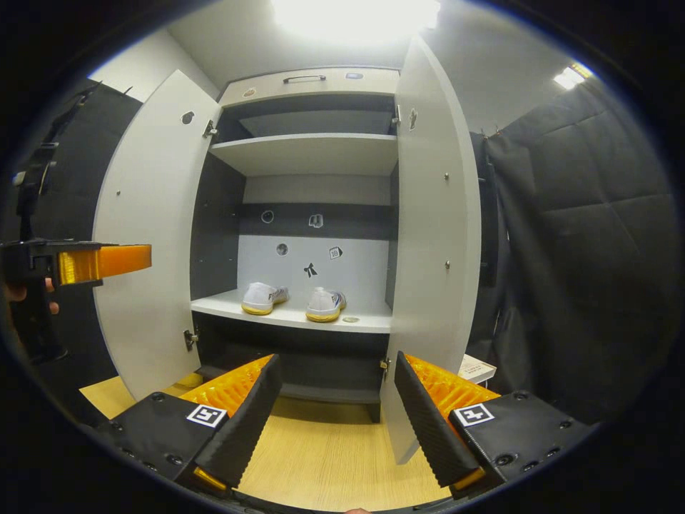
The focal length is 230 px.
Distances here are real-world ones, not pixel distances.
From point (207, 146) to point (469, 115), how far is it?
4.399ft

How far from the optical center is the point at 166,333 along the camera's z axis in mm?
342

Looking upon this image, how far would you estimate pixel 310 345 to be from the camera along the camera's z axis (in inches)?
25.57

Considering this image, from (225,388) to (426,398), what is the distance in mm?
100

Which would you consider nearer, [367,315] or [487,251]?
[367,315]

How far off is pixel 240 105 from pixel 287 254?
530mm

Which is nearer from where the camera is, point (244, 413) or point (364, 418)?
point (244, 413)

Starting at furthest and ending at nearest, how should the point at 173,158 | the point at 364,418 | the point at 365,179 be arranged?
the point at 365,179 → the point at 364,418 → the point at 173,158

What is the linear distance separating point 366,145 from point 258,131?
388mm

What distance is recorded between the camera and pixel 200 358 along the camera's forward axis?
433mm

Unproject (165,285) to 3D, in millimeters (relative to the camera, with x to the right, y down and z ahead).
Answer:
(-358, 62, 354)

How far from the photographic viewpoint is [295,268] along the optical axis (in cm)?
68.8

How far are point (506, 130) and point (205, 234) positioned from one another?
4.516ft

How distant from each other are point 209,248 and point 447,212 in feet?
1.82

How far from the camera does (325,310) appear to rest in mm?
421

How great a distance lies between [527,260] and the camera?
0.72 meters

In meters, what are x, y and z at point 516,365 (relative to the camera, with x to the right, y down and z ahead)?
(0.763, 0.528, 0.656)

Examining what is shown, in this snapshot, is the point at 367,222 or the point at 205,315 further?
the point at 367,222

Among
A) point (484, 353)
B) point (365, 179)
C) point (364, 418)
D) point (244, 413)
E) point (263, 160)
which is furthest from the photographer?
point (484, 353)

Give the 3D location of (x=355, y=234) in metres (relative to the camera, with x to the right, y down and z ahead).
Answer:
(0.040, -0.076, 0.679)

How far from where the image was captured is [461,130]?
0.15m

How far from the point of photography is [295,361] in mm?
539

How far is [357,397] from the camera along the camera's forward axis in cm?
38.2
